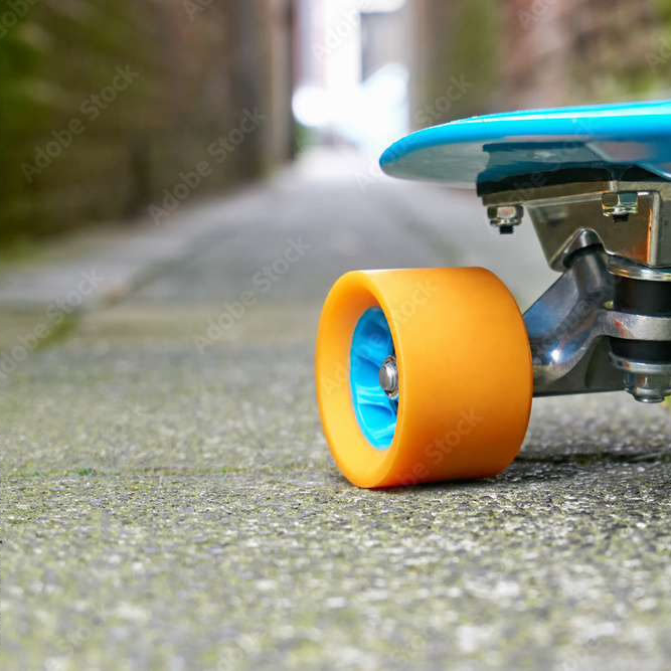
the blue wheel core seen at (367, 380) maximum length: 4.1 cm
